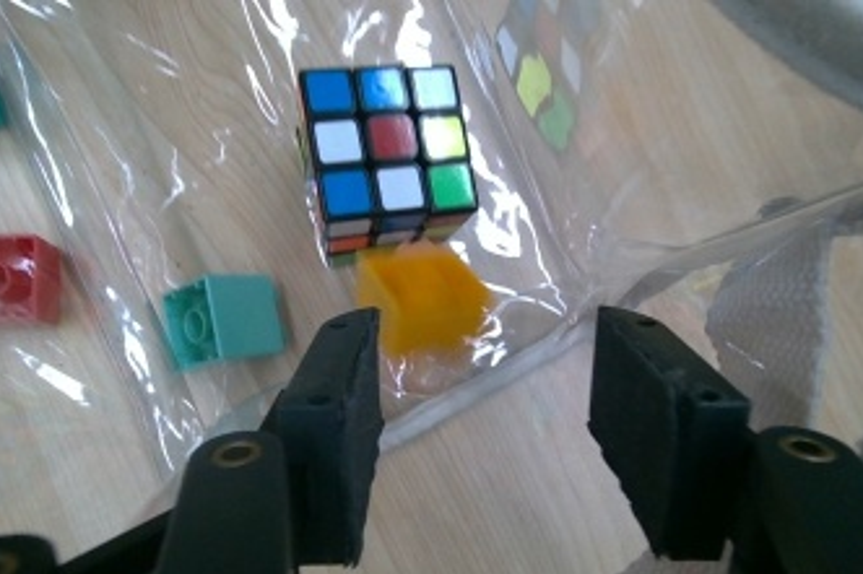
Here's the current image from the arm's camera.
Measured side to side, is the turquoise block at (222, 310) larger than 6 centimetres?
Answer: No
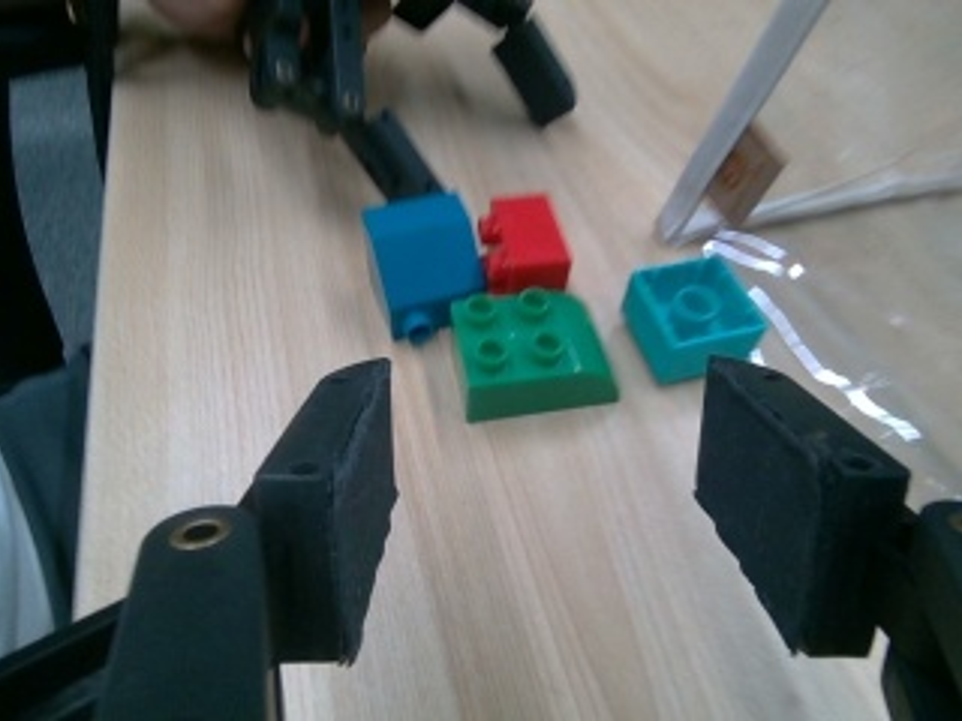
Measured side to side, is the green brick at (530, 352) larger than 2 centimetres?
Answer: Yes
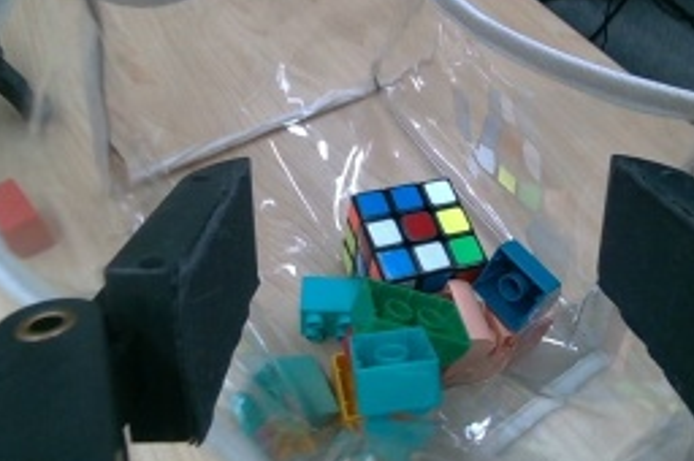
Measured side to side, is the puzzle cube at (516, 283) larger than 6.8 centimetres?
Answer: No
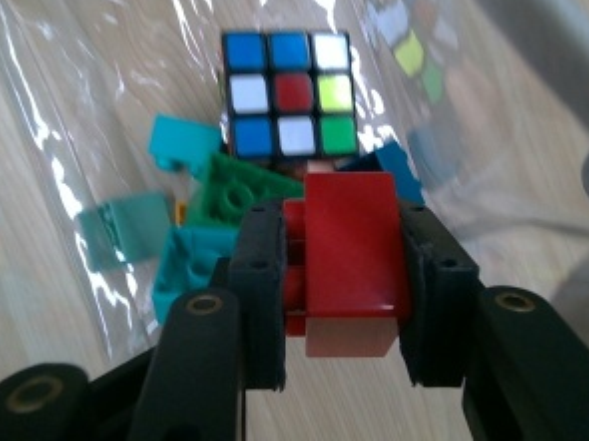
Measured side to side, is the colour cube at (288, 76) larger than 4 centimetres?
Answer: Yes
